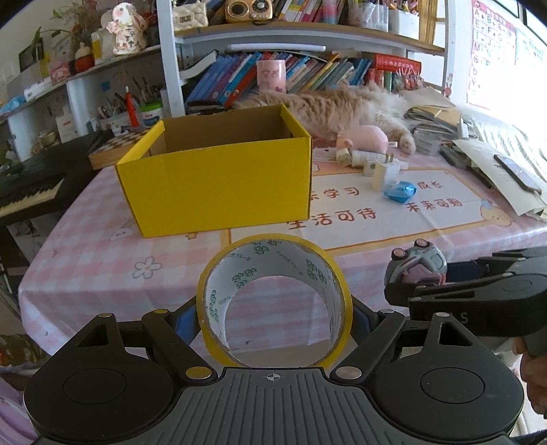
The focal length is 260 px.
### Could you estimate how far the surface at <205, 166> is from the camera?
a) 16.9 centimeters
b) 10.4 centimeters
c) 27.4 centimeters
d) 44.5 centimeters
c)

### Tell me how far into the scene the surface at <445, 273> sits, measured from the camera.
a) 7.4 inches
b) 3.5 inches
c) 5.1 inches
a)

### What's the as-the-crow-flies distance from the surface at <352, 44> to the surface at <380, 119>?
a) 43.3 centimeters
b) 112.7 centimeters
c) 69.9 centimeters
a)

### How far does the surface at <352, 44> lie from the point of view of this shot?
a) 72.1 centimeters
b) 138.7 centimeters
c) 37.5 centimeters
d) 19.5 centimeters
a)

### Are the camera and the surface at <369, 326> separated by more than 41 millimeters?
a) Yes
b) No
a)

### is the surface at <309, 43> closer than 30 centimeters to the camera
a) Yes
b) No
b)

